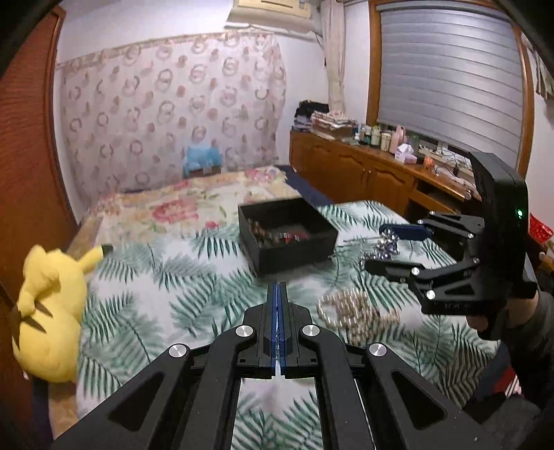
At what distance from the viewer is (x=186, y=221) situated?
3.155 ft

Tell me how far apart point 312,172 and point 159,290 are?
2008 millimetres

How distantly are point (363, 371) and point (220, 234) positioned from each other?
359 mm

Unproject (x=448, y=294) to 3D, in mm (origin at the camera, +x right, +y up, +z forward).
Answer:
(123, -42, 112)

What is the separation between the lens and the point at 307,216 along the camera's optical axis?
0.397 metres

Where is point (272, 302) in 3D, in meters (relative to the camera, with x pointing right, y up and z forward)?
(-0.002, -0.034, 0.104)

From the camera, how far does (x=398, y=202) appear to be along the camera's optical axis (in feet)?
4.104

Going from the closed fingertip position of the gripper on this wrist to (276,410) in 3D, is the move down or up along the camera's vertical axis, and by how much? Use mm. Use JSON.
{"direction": "down", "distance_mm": 138}

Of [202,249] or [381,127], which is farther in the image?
[381,127]

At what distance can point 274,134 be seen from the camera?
2.088 meters

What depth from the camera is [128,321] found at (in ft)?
0.719

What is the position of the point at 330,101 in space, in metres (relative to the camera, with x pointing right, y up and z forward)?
(0.563, 1.393, 1.851)

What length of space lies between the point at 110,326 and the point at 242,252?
0.244 metres

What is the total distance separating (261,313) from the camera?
0.318 feet

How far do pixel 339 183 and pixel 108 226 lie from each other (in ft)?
5.648

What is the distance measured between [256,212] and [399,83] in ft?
6.347

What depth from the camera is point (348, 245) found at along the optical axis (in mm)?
378

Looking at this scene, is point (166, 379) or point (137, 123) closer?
point (166, 379)

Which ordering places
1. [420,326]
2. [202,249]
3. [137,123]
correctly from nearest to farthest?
[420,326] → [202,249] → [137,123]

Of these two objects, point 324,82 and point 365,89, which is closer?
point 365,89

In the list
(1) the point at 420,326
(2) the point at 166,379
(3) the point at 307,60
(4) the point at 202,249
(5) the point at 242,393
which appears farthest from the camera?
(3) the point at 307,60

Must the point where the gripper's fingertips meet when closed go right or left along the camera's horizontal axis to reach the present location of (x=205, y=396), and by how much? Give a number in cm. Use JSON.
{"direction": "left", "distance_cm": 2.1}

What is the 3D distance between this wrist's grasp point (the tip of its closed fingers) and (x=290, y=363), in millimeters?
64

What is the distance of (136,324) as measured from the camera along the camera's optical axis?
21.9cm

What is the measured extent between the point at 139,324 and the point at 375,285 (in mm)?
346

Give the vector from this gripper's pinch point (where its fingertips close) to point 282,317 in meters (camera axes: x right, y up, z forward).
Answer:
(0.003, -0.003, -0.037)

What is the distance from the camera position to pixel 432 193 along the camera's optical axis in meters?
1.063
